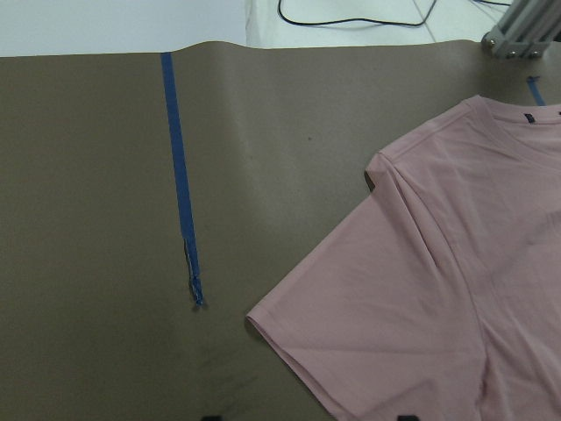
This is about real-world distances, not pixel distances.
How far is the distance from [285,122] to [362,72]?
113 millimetres

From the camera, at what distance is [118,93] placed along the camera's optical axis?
368 millimetres

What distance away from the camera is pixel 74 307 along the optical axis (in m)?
0.282

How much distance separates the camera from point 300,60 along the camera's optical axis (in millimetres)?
423

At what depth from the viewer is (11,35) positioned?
500 mm

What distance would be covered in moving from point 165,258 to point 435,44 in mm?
383

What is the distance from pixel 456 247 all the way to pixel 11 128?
38.6 cm

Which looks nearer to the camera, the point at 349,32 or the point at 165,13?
the point at 165,13

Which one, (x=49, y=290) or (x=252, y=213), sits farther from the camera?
(x=252, y=213)

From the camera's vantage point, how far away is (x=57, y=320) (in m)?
0.276

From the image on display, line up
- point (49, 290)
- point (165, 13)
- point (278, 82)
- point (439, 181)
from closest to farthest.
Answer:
1. point (49, 290)
2. point (439, 181)
3. point (278, 82)
4. point (165, 13)

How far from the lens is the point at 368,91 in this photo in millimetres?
418

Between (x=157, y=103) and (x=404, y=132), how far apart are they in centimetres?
23.6

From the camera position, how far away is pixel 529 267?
0.351 metres

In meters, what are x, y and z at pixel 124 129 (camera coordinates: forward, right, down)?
(0.352, -0.136, -0.072)

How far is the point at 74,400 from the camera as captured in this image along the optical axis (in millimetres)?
257

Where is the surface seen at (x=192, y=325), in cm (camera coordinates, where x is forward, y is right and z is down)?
(28.8, -6.3, 8.0)

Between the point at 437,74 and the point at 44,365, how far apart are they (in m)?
0.448

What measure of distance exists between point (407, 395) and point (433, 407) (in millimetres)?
20

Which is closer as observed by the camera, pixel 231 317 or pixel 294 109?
pixel 231 317

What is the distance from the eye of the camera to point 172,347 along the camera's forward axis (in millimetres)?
279

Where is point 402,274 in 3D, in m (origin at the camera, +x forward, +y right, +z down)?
(0.330, 0.099, 0.050)

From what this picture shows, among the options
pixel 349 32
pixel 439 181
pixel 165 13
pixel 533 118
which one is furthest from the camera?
pixel 349 32
